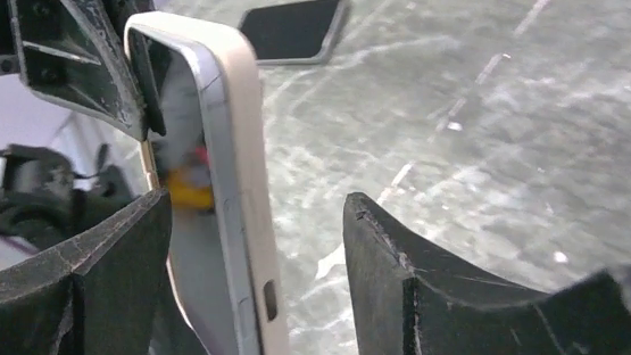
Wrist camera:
does the beige phone case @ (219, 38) fall within 10 centimeters of gripper tips
A) No B) Yes
B
